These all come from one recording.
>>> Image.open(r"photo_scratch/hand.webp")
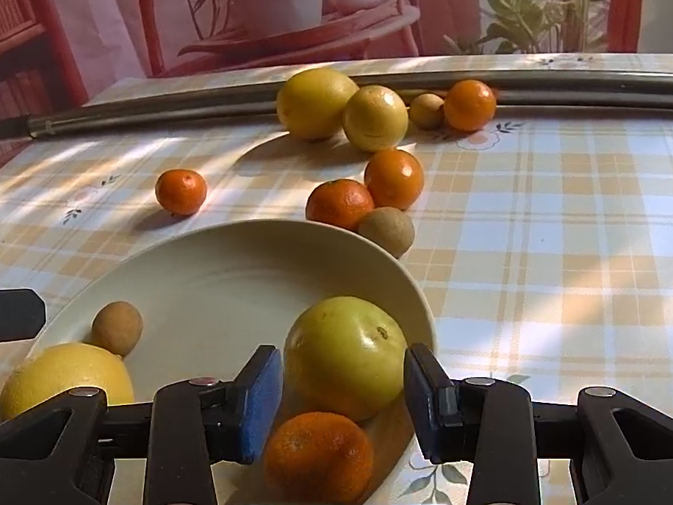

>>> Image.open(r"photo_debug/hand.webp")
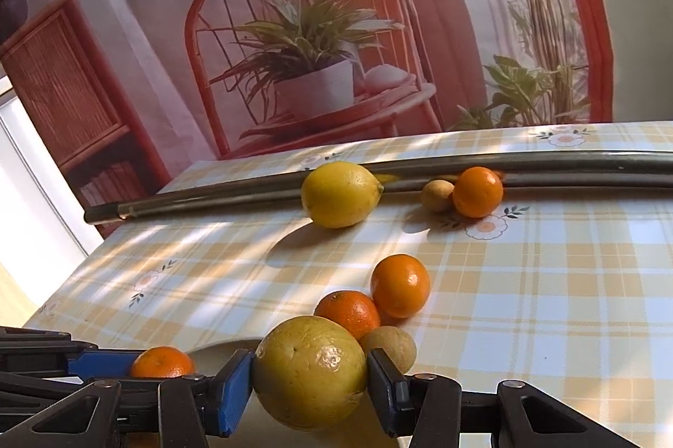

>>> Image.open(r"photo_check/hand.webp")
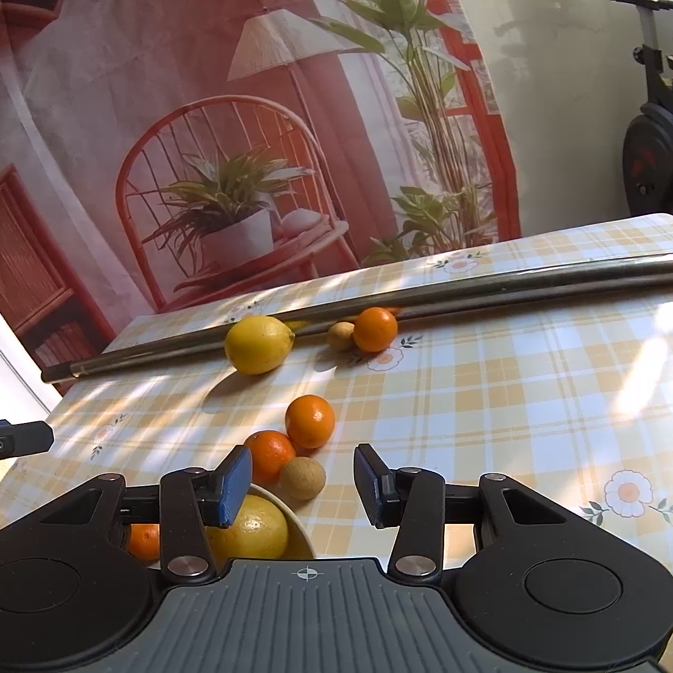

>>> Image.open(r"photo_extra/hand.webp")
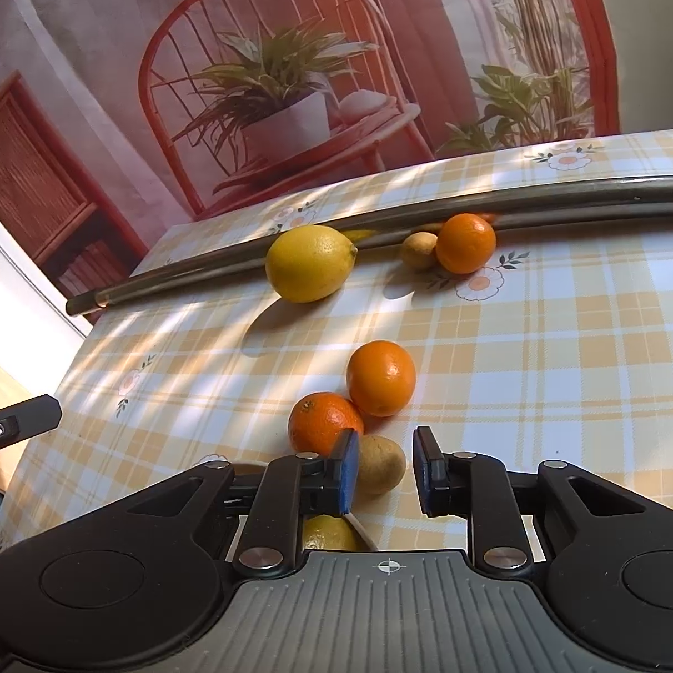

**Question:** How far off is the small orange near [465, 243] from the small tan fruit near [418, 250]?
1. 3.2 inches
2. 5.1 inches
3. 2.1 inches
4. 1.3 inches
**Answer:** 4. 1.3 inches

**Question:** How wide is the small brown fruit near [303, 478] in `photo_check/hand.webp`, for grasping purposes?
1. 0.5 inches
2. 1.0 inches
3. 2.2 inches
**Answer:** 2. 1.0 inches

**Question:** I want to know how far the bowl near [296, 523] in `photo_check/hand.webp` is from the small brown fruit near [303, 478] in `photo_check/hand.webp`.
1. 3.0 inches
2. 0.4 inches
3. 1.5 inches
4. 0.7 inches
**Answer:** 3. 1.5 inches

